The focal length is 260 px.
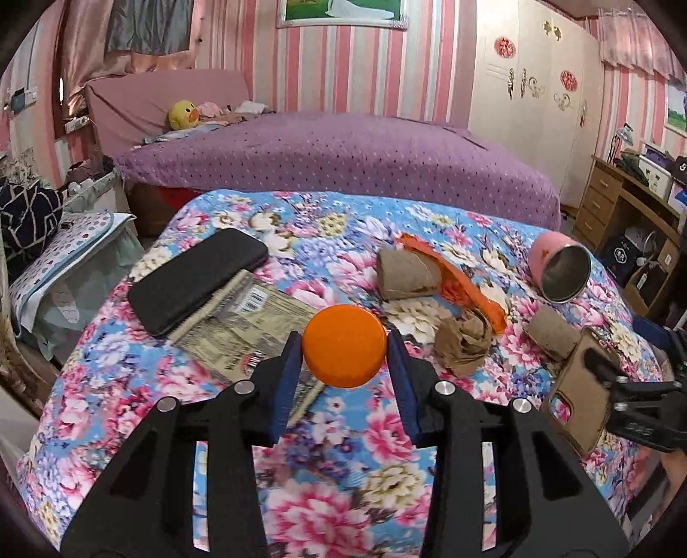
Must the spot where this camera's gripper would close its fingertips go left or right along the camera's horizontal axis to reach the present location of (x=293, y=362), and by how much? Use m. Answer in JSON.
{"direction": "left", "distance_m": 0.019}

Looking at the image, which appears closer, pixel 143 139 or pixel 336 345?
pixel 336 345

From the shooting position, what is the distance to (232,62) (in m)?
1.992

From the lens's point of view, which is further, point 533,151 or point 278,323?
point 533,151

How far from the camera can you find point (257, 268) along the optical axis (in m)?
0.269

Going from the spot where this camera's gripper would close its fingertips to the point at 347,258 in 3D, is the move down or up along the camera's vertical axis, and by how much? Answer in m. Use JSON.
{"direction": "up", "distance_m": 0.051}

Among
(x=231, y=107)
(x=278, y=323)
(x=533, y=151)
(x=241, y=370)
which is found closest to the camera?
(x=241, y=370)

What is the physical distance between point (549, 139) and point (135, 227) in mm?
3286

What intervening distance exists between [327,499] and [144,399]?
14.7 centimetres

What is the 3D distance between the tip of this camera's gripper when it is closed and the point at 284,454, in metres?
0.084

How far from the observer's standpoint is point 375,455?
13.6cm

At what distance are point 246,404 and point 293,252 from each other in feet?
0.755

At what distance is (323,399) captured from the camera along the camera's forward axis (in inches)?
6.57

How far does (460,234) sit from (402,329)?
0.592ft

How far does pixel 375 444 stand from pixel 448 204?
0.915 meters

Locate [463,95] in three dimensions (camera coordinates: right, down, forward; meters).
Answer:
(1.112, -1.642, 1.854)

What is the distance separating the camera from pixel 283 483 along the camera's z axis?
116 millimetres

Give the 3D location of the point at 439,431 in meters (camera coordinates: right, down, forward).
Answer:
(0.027, 0.044, 0.060)

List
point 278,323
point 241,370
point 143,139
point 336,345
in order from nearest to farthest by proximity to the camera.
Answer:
point 336,345 → point 241,370 → point 278,323 → point 143,139

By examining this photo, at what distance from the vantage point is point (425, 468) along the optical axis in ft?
0.414

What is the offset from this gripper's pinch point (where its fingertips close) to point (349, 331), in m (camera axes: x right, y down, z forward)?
(0.003, -0.009, -0.015)

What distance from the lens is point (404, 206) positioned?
37.1 centimetres

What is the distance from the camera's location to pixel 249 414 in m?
0.065

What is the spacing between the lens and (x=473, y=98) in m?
1.659

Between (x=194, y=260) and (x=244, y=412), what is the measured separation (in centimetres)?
22.8

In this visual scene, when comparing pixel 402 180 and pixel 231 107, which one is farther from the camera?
pixel 231 107

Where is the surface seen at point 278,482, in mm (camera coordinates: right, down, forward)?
(-38, 122, 116)
